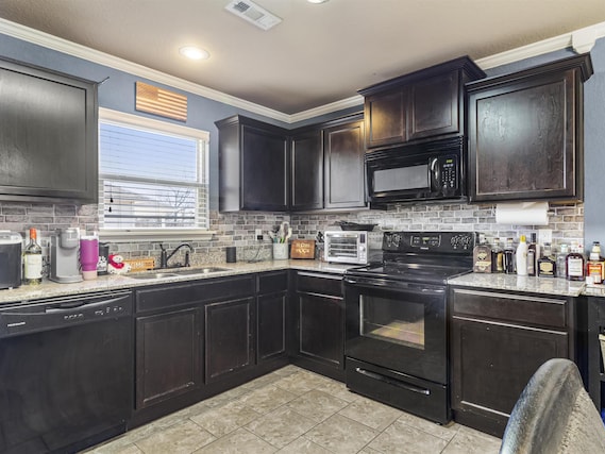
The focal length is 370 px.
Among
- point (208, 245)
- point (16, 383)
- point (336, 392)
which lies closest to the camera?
point (16, 383)

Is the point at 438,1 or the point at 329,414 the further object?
the point at 329,414

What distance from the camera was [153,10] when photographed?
90.0 inches

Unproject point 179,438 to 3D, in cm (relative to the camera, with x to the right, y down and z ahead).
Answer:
(-77, 132, 231)

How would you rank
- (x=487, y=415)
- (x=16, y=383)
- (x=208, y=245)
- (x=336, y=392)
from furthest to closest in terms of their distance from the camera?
(x=208, y=245) → (x=336, y=392) → (x=487, y=415) → (x=16, y=383)

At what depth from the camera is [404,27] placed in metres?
2.47

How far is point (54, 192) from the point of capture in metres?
2.36

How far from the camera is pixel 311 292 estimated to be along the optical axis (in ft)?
10.9

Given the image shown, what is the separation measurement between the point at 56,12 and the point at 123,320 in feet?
6.47

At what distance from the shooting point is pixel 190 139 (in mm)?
3505

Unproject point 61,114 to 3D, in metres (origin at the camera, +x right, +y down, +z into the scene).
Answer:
(-1.56, -0.73, 2.40)

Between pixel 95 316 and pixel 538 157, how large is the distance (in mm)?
2987

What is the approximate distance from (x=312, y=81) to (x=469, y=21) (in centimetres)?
142

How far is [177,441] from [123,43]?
108 inches

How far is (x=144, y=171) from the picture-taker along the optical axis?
3.17m

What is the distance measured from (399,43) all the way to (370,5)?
1.78ft

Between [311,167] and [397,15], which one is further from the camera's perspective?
[311,167]

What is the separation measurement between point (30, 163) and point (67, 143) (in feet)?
0.84

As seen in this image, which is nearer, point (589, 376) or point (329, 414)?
point (589, 376)

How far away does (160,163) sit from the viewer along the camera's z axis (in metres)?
3.29

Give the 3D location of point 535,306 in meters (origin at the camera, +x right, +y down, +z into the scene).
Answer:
(1.37, 0.47, 2.15)

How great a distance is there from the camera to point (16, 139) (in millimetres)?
2229

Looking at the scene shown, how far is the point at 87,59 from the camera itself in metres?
2.80
